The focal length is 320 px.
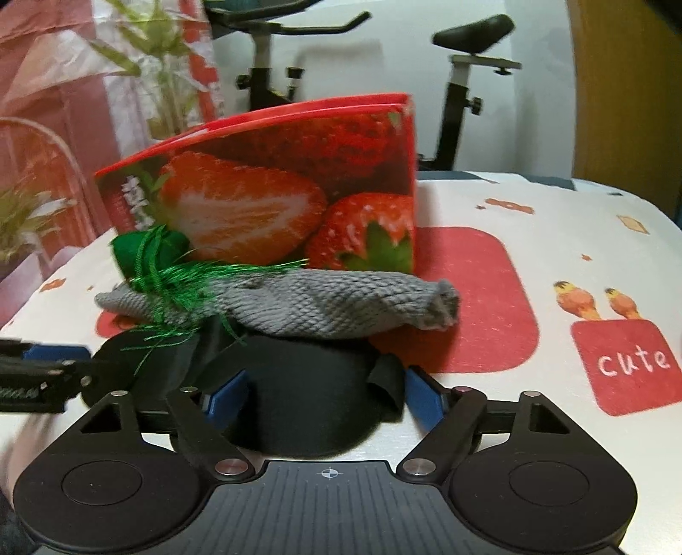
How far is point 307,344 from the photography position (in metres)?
0.174

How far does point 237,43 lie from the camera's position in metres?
0.888

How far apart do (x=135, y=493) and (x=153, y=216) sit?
0.876 ft

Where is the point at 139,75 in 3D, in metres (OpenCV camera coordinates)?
(-0.401, -0.472, 0.464)

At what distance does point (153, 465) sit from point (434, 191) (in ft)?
1.354

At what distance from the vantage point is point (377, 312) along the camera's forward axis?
14.0 centimetres

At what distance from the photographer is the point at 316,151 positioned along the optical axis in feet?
0.612

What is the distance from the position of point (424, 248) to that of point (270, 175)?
5.67 inches

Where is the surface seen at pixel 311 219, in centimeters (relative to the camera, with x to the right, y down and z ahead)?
(-1.1, -5.5, 22.0)

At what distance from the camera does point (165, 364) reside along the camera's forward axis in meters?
0.181

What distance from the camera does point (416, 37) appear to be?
781mm

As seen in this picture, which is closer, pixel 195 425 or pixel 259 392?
pixel 195 425

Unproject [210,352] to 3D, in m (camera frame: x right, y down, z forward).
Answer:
(-0.072, 0.034, 0.185)

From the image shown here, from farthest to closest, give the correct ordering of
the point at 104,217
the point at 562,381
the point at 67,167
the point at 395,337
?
the point at 104,217
the point at 67,167
the point at 395,337
the point at 562,381

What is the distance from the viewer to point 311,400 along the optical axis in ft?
0.483

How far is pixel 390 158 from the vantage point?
0.584 ft

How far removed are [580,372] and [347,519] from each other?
0.553ft

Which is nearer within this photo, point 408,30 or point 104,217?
point 104,217

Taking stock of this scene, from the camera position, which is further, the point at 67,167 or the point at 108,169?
the point at 67,167

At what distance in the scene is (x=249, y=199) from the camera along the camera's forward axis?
8.69 inches

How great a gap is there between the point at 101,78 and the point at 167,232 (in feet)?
1.590

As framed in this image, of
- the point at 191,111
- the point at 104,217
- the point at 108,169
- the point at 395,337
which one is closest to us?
the point at 395,337

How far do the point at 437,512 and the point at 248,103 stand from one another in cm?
105.2
